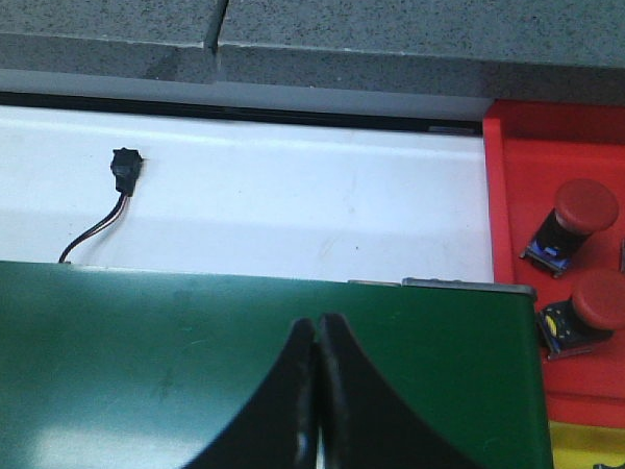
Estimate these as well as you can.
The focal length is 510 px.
Operator: Tell me the distance from the viewpoint to the surface at [330, 454].
A. 44.1 centimetres
B. 14.9 centimetres
C. 25.7 centimetres
D. 8.7 centimetres
Robot: D.
Operator: What's the range from the camera to the surface at [34, 181]?
A. 43.8 centimetres
B. 29.5 centimetres
Robot: A.
Operator: How far into the scene is the surface at [300, 122], counting from the camera?
A. 45.3 centimetres
B. 80.7 centimetres
C. 144.0 centimetres
D. 256.8 centimetres
Robot: A.
Operator: How much farther off is the surface at [22, 25] than the surface at [334, 331]?
A. 3.8 centimetres
B. 7.5 centimetres
C. 14.6 centimetres
D. 28.7 centimetres
Robot: D.
